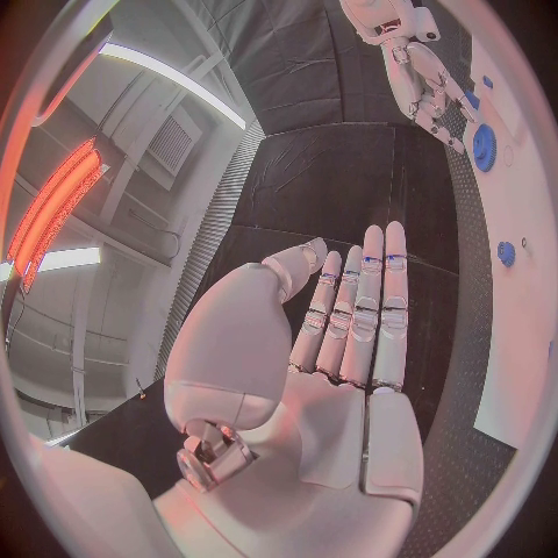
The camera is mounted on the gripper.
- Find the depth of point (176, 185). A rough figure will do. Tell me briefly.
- From the viewpoint of this photo, point (176, 185) is 154 cm away.
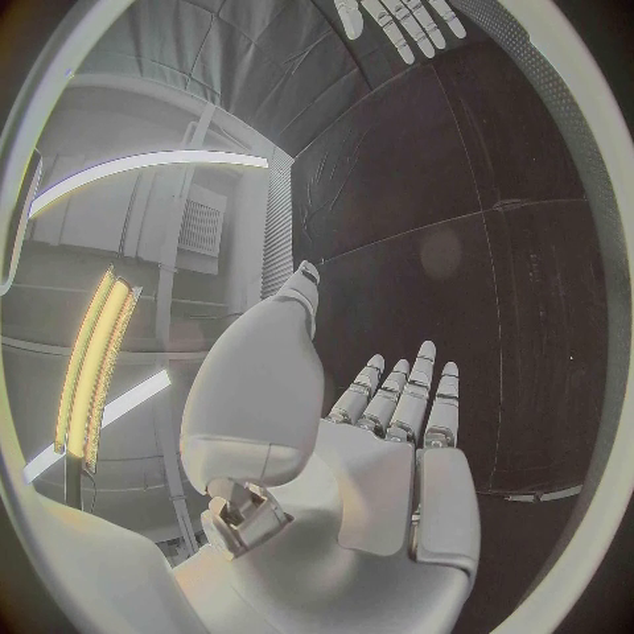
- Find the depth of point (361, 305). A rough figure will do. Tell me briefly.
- From the viewpoint of this photo, point (361, 305) is 78 cm away.
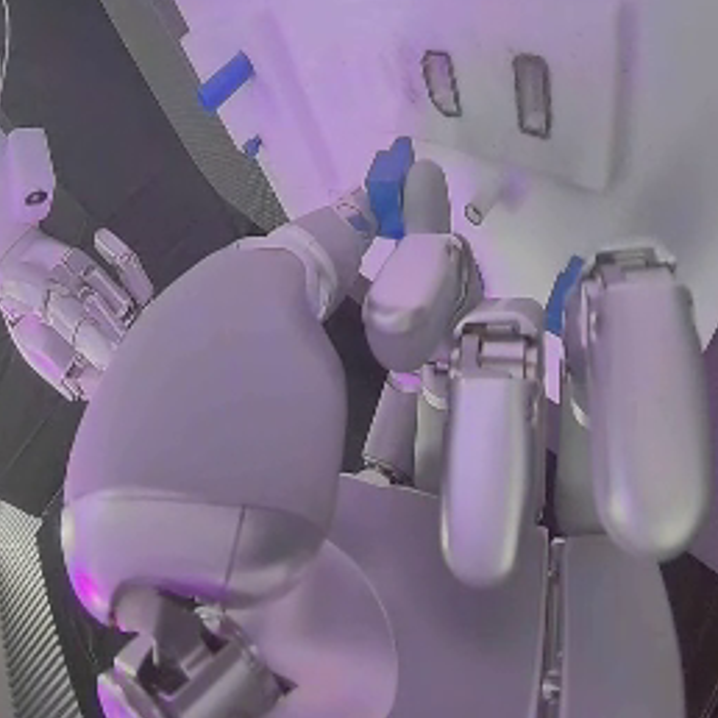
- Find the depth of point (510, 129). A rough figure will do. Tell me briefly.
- From the viewpoint of this photo, point (510, 129) is 11 cm away.
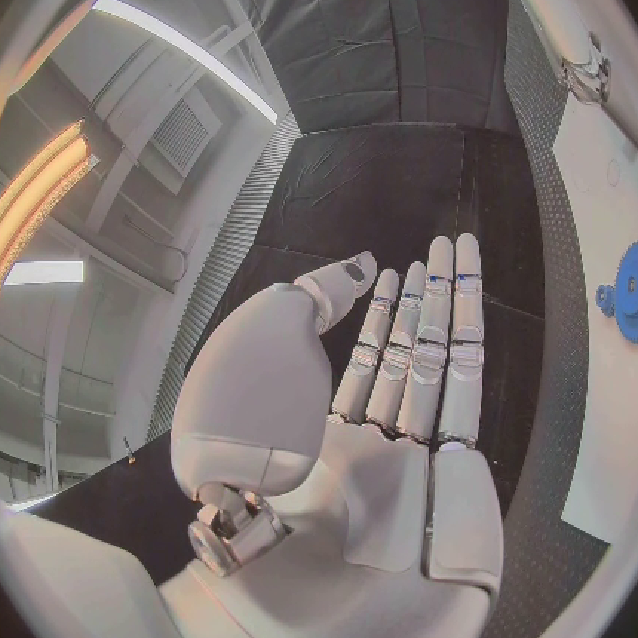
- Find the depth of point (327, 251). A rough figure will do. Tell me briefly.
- From the viewpoint of this photo, point (327, 251) is 89 cm away.
